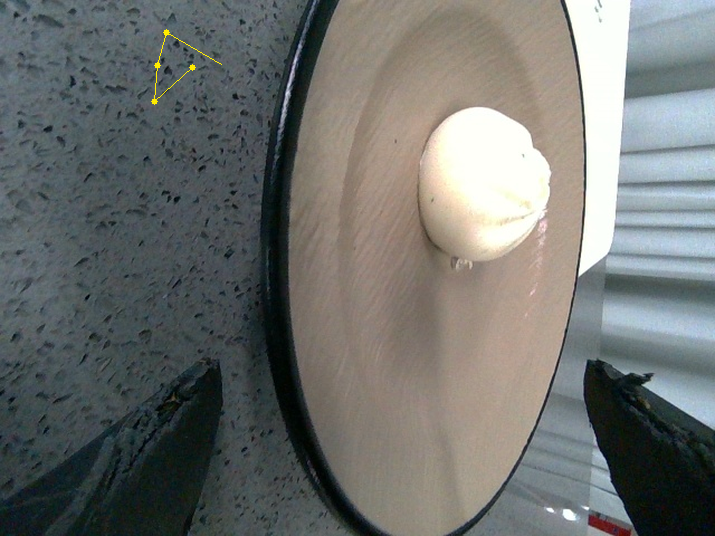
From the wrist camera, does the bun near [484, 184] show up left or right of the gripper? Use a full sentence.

To bring the tool in line with the bun near [484, 184], nudge it right.

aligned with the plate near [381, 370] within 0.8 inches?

no

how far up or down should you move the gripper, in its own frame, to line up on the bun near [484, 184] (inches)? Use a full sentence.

Measured in the wrist cam image, the bun near [484, 184]'s vertical distance from the end effector's aim line is 0.9 inches up.

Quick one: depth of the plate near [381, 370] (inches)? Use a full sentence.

By my estimate, the plate near [381, 370] is 5.9 inches from the camera.

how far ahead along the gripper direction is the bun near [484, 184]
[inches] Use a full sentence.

The forward distance from the fingertips along the gripper's pointing direction to the bun near [484, 184] is 2.6 inches.

